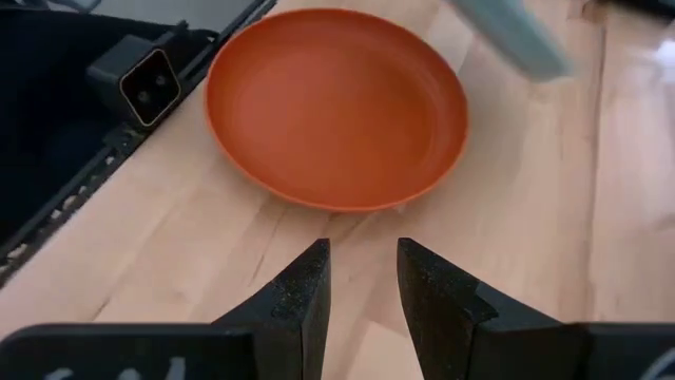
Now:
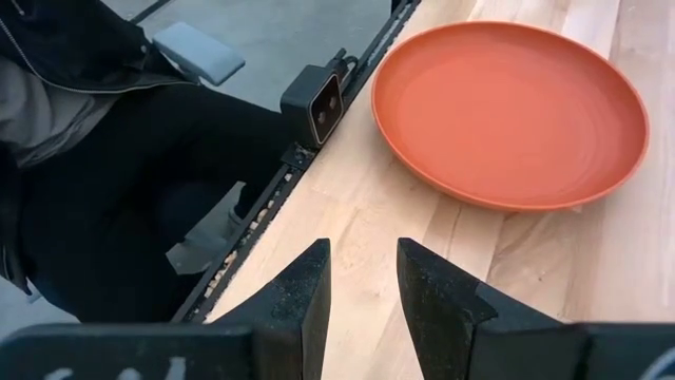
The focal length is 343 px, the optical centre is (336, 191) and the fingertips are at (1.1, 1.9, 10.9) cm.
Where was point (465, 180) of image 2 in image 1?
[293, 182]
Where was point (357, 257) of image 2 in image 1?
[169, 252]
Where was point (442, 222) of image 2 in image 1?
[265, 219]
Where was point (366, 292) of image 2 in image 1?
[172, 292]
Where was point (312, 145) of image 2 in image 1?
[139, 126]
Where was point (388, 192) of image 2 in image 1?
[215, 186]
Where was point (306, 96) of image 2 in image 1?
[119, 71]
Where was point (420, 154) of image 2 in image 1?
[253, 148]
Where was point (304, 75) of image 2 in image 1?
[121, 46]
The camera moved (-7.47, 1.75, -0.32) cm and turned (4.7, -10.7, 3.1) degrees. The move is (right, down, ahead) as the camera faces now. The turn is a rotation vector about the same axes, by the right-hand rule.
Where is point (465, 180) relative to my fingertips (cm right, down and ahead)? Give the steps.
In image 1: (293, 182)
Lens distortion: small
Corrected for the turn = (293, 182) rotated by (-4.7, 10.7, -3.1) degrees = (358, 211)
Parallax in x = 358 - 465 = -107 px
Pixels from centre = 358 - 336 = 22 px
Depth = (focal length · move right - pixels from centre · move ahead) / parallax = (343 · (-7.47) - 22 · (-0.32)) / (-107) = (-2562.21 - (-7.04)) / (-107) = -2555.17 / (-107) = 23.9 cm
Right of the camera = (x - centre x) · depth / focal length = (465 - 336) · 23.9 / 343 = 9.0 cm
Down from the camera = (y - centre y) · depth / focal length = (180 - 191) · 23.9 / 343 = -0.8 cm
From the fingertips = (right, down, depth) - fingertips = (9.0, -0.8, 23.9) - (1.1, 1.9, 10.9) = (7.9, -2.7, 13.0) cm
Would the fingertips close on that exact spot? no
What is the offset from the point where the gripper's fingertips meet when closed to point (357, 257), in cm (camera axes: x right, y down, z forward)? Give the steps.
In image 1: (169, 252)
Lens distortion: small
Corrected for the turn = (169, 252) rotated by (-4.7, 10.7, -3.1) degrees = (244, 283)
Parallax in x = 244 - 357 = -113 px
Pixels from centre = 244 - 336 = -92 px
Depth = (focal length · move right - pixels from centre · move ahead) / parallax = (343 · (-7.47) - (-92) · (-0.32)) / (-113) = (-2562.21 - 29.44) / (-113) = -2591.65 / (-113) = 22.9 cm
Right of the camera = (x - centre x) · depth / focal length = (357 - 336) · 22.9 / 343 = 1.4 cm
Down from the camera = (y - centre y) · depth / focal length = (257 - 191) · 22.9 / 343 = 4.4 cm
From the fingertips = (right, down, depth) - fingertips = (1.4, 4.4, 22.9) - (1.1, 1.9, 10.9) = (0.3, 2.5, 12.0) cm
Would the fingertips close on that exact spot? no
